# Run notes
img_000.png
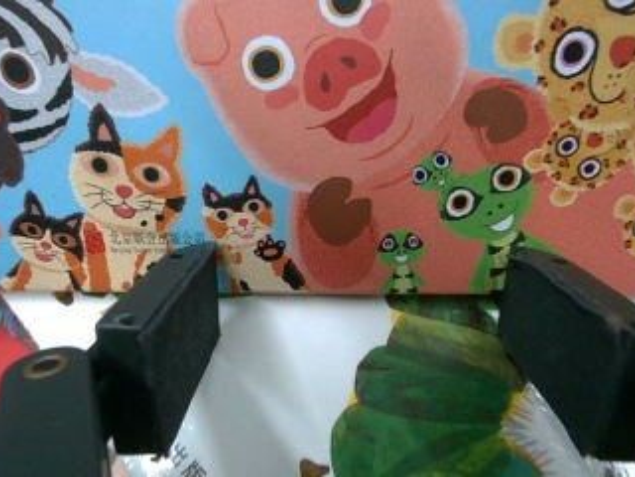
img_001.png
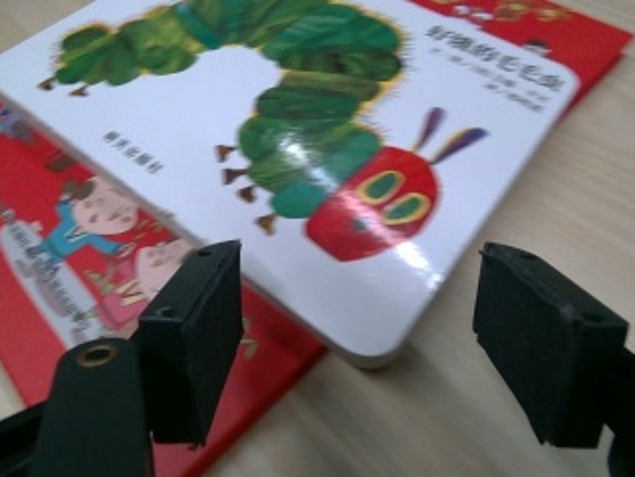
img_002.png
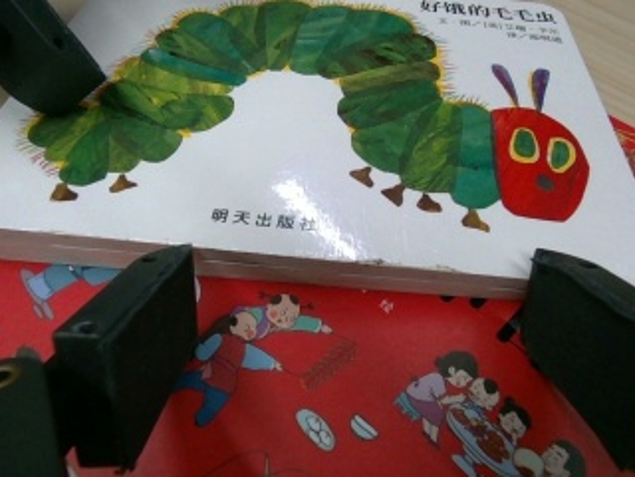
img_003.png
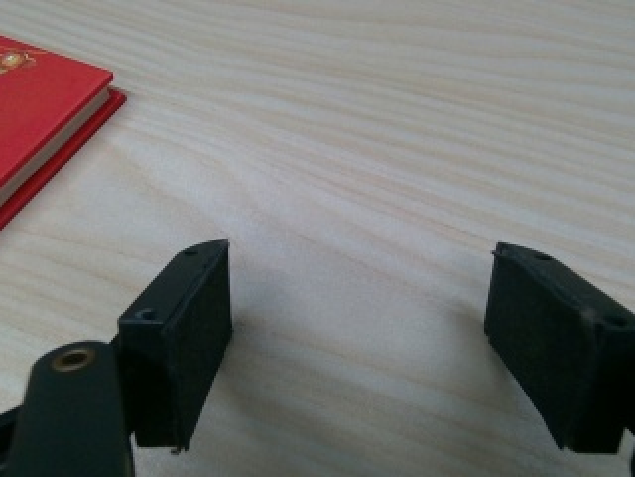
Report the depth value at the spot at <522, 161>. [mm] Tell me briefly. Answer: About 134 mm from the camera.
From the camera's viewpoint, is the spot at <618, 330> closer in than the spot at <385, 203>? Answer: yep
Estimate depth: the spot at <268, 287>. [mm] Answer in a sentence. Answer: That's 111 mm.
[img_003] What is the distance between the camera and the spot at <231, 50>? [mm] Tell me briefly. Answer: Maybe 161 mm.
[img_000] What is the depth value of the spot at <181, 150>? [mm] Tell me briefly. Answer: About 82 mm.
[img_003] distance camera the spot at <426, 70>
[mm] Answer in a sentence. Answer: I'd estimate 156 mm.
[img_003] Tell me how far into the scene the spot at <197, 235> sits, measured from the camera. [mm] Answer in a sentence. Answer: Its depth is about 119 mm.
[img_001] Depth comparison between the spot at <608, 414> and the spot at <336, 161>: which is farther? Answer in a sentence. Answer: The spot at <336, 161>, it's more distant.
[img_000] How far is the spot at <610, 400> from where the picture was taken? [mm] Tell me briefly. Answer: 61 mm.
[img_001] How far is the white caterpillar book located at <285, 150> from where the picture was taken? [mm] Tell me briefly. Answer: Depth: 132 mm.
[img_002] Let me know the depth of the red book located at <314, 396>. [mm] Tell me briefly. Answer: Looks like 93 mm.
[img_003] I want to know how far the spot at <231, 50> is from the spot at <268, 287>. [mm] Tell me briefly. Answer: About 99 mm, straight-line.
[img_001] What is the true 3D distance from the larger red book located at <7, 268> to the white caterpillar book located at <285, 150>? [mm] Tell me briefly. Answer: Around 92 mm.
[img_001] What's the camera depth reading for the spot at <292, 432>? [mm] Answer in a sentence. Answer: I'd estimate 111 mm.
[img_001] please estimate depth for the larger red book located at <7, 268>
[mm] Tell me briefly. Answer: Close to 130 mm.
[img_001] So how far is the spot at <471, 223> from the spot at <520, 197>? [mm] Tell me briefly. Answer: About 43 mm.
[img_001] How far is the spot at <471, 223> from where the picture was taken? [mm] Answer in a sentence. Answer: The depth is 117 mm.
